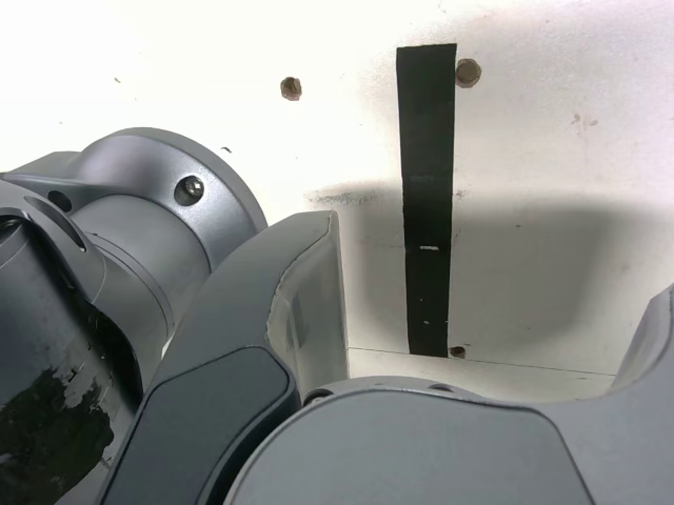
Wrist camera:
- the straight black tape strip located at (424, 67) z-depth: 14 cm
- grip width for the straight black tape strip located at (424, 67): 2 cm
